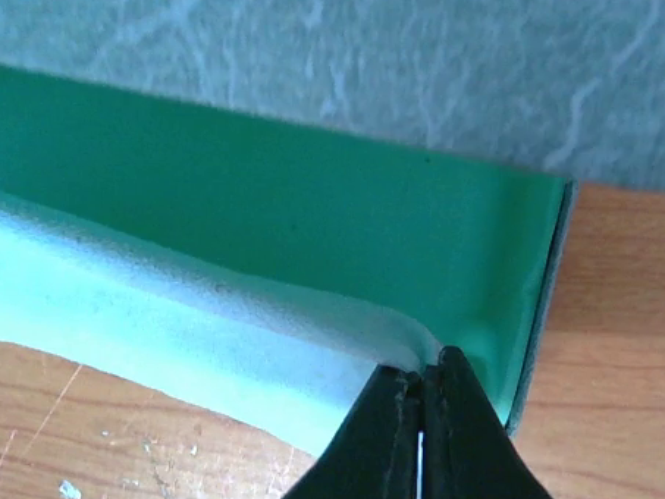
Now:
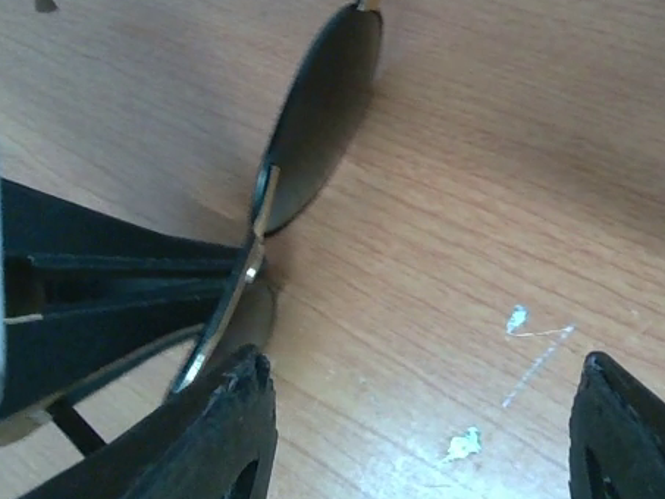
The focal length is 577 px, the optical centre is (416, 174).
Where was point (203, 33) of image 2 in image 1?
out of view
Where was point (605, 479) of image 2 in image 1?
on the gripper
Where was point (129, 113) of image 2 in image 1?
out of view
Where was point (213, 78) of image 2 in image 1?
out of view
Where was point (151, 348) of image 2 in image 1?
moved
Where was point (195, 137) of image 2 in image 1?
out of view
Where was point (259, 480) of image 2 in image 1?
on the gripper
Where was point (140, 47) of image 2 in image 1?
out of view
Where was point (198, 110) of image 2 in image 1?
out of view
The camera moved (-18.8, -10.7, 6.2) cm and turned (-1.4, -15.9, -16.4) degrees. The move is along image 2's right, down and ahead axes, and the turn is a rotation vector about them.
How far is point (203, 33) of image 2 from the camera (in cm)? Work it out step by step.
Match in image 1: out of view, so can't triangulate
Estimated depth: about 19.8 cm
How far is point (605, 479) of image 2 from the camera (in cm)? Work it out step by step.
Match in image 1: it moves with the camera, so can't triangulate
Estimated depth: about 8.1 cm
